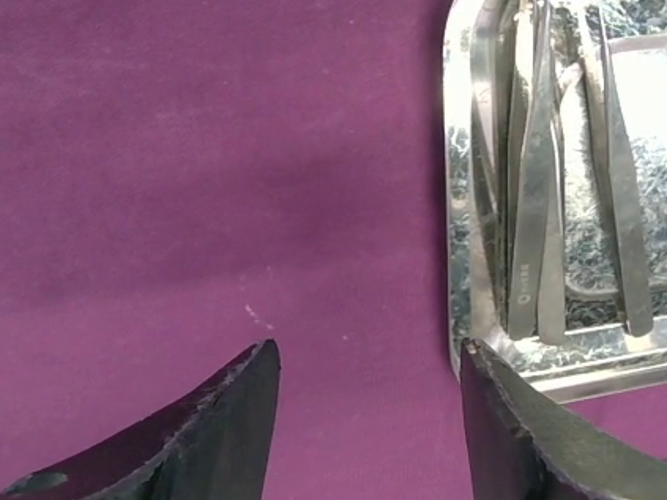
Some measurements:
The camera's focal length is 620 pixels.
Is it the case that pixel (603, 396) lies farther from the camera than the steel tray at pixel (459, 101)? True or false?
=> True.
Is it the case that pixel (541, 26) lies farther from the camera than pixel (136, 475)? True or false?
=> True.
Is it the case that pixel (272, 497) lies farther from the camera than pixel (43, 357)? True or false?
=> True.
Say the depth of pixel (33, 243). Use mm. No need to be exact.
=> 193 millimeters.
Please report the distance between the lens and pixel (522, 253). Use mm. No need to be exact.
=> 207 millimeters.
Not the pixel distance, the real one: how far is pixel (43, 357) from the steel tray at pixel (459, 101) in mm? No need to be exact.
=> 157 millimeters.
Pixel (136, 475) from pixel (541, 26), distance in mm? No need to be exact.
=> 161 millimeters.
